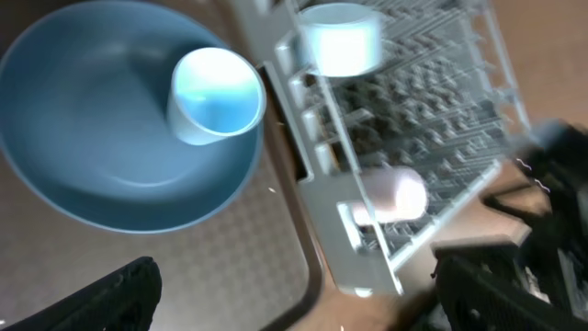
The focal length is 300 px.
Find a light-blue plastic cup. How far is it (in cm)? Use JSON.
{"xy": [217, 95], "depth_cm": 29.7}
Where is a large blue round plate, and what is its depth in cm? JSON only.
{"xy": [95, 152], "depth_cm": 26.4}
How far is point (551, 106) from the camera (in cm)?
67.1
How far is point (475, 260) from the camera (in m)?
0.219
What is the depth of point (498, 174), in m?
0.697
